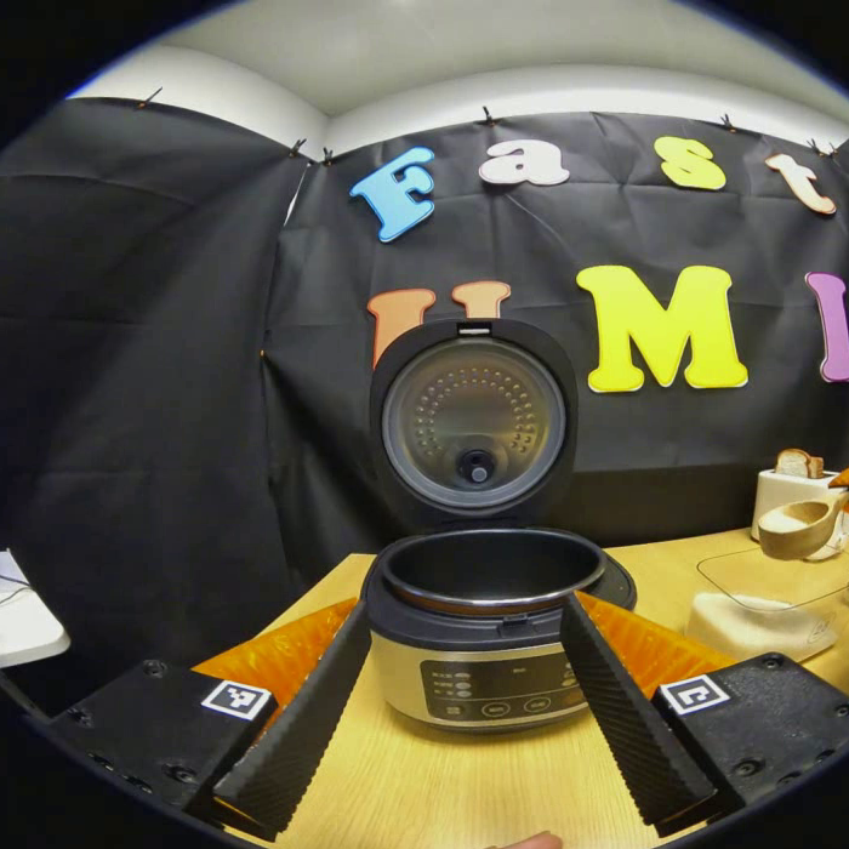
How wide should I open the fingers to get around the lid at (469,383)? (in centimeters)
Something like 20.5 cm.
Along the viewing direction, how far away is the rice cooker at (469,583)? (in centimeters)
Around 38.1 cm.
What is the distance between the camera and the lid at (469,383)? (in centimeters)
Around 37.4 cm.
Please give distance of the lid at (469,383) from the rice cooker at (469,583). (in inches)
Looks like 9.2 in.
